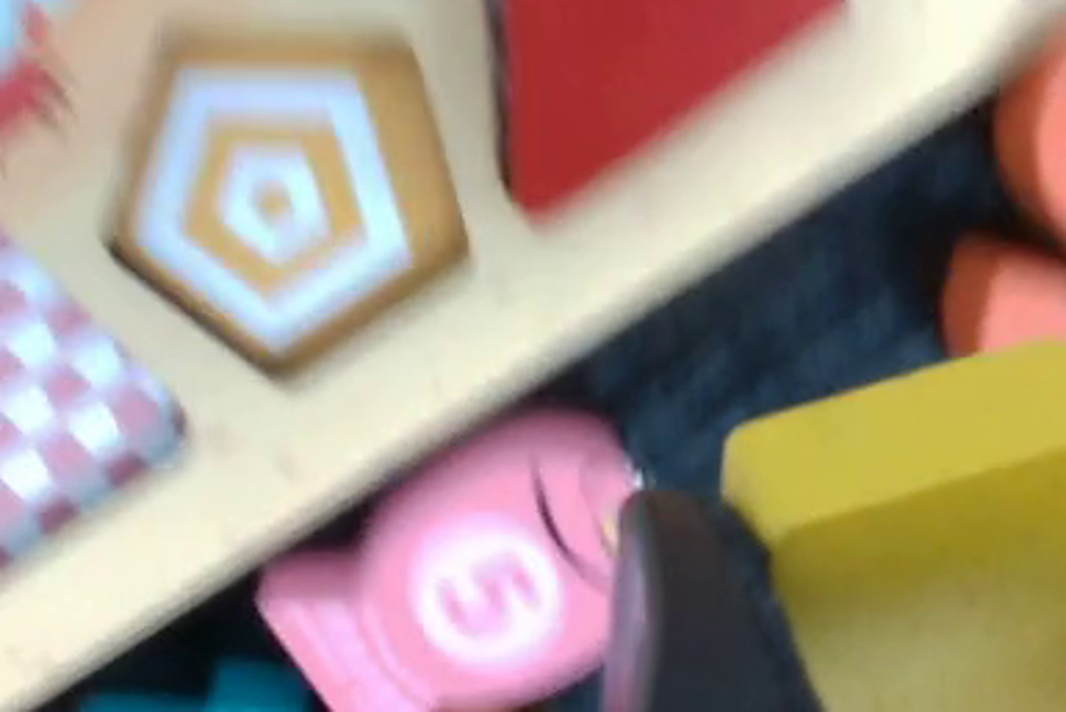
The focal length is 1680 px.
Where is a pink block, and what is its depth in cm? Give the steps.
Pixel: (466, 608)
Endpoints: (317, 690), (633, 490)
Size in pixels = sqrt((633 - 317)^2 + (690 - 490)^2) = 374 px
True size: about 3.9 cm
Depth = focal length * true size / size in pixels = 1680 * 3.9 / 374 = 17.5 cm
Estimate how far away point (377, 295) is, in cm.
17.1
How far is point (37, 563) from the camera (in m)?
0.178
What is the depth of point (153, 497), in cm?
17.5
